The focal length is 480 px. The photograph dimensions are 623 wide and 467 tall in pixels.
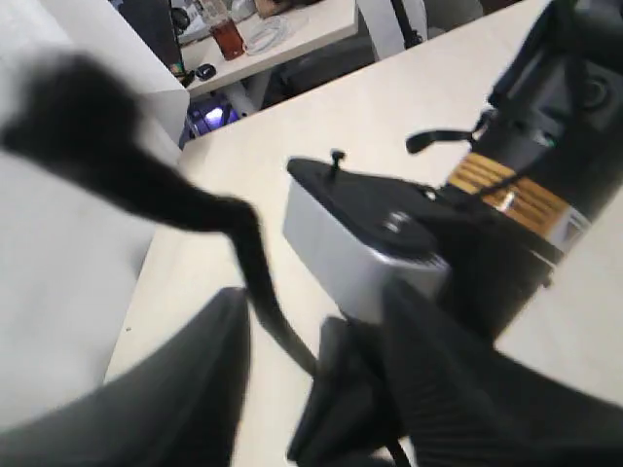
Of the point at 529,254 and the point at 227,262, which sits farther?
the point at 227,262

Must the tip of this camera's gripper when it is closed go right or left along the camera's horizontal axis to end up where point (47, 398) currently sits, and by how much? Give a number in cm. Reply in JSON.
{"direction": "left", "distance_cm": 27.1}

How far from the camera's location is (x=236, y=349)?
4.15 inches

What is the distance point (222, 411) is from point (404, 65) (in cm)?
79.8

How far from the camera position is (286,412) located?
0.424m

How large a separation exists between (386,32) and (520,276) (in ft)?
3.428

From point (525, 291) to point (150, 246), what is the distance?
636 mm

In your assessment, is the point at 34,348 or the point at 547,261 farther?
the point at 34,348

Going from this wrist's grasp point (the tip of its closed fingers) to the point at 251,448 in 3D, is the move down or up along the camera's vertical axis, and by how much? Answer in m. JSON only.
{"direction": "down", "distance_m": 0.171}

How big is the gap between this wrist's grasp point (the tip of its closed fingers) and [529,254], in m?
0.120

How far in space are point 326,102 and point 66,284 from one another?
0.500m

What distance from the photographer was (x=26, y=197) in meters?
0.573

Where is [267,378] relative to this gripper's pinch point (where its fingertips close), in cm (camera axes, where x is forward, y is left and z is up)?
(33.9, 4.3, -12.8)

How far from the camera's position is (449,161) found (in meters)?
0.581

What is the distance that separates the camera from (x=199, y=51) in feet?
4.718

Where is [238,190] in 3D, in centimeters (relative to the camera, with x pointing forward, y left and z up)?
(75.2, 11.2, 3.4)

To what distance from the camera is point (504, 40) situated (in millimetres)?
737

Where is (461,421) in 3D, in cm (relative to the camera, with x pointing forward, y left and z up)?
(6.4, -2.0, -2.8)

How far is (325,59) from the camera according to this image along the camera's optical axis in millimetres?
1358

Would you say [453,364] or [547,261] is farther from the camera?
[547,261]

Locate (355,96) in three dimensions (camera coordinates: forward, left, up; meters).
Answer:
(0.812, -0.077, 0.195)

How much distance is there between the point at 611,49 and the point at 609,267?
0.834ft

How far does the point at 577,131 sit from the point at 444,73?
0.578 meters

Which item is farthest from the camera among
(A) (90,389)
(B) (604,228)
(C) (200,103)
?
(C) (200,103)

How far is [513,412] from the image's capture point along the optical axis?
2.37 inches

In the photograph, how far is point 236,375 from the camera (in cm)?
10.5

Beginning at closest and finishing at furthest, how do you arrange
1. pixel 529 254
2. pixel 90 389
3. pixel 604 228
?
pixel 529 254
pixel 604 228
pixel 90 389
